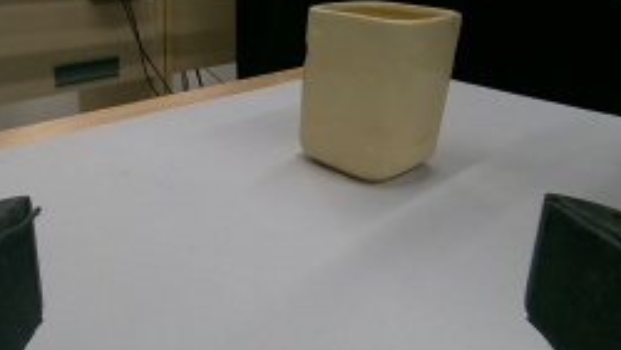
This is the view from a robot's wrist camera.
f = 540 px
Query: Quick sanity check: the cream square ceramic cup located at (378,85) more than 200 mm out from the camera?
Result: Yep
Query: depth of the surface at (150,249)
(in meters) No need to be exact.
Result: 0.27 m
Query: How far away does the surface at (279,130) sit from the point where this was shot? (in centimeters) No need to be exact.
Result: 46 cm
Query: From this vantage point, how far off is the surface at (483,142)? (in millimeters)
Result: 474 mm
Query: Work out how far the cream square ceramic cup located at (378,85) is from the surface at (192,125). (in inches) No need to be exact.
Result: 7 in
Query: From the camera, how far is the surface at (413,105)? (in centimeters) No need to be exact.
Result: 36 cm
